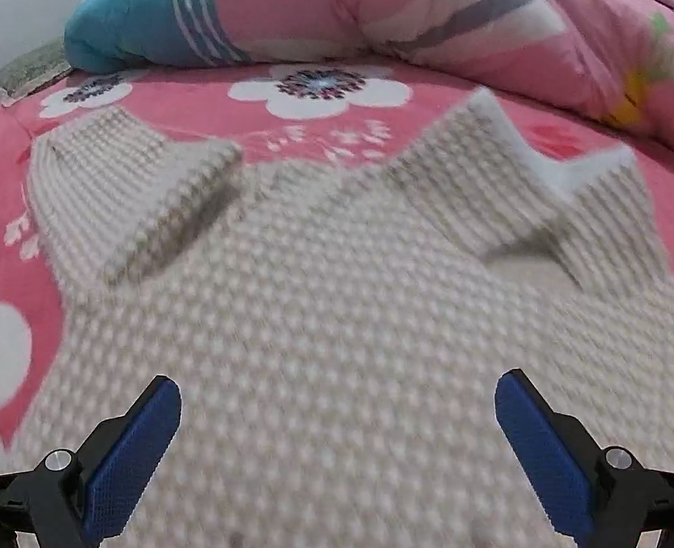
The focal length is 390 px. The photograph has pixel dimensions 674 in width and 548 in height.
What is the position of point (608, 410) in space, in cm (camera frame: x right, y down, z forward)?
(15.3, 7.7, 17.3)

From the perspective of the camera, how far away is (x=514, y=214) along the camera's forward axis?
269 mm

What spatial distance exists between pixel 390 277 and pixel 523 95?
45.6 cm

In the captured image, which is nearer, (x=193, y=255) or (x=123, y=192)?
(x=193, y=255)

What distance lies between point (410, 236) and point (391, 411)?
0.126 m

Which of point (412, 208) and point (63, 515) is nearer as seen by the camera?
point (63, 515)

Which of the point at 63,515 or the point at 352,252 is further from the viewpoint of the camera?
the point at 352,252

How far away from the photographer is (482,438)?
6.93 inches

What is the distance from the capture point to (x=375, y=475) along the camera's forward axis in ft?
0.545

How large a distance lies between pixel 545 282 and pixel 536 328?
0.183ft

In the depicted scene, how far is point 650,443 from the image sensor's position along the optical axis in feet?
0.503

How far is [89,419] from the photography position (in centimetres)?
17.6

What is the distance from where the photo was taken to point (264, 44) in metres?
0.549

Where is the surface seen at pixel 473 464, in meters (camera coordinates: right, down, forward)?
(0.066, 0.093, 0.167)

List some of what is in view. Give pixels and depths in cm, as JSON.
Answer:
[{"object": "beige checked knit coat", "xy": [339, 308], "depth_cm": 22.4}]

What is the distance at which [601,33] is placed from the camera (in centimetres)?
37.5

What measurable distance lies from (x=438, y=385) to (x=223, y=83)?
0.546 metres

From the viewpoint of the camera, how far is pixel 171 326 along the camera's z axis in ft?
0.697
